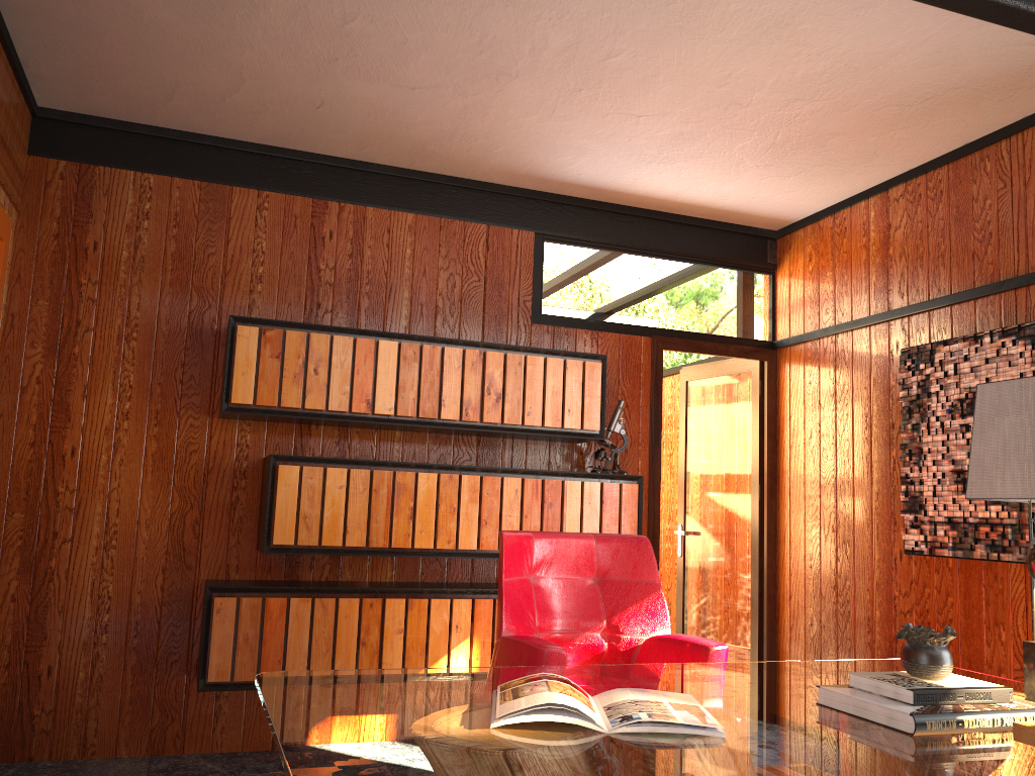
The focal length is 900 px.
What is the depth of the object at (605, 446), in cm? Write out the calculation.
Endpoints: (620, 399), (608, 472)
Actual size ≈ 34.4 cm
Size in pixels = sqrt((620 - 608)^2 + (472 - 399)^2) = 74 px
Depth = focal length * actual size / size in pixels = 900 * 34.4 / 74 = 418.4 cm
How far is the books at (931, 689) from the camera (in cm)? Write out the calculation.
Endpoints: (849, 685), (1012, 691)
Actual size ≈ 34.3 cm
Size in pixels = sqrt((1012 - 849)^2 + (691 - 685)^2) = 163 px
Depth = focal length * actual size / size in pixels = 900 * 34.3 / 163 = 189.4 cm
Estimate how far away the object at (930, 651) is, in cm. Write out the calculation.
Endpoints: (896, 635), (956, 635)
Actual size ≈ 12.6 cm
Size in pixels = 956 - 896 = 60 px
Depth = focal length * actual size / size in pixels = 900 * 12.6 / 60 = 189.0 cm
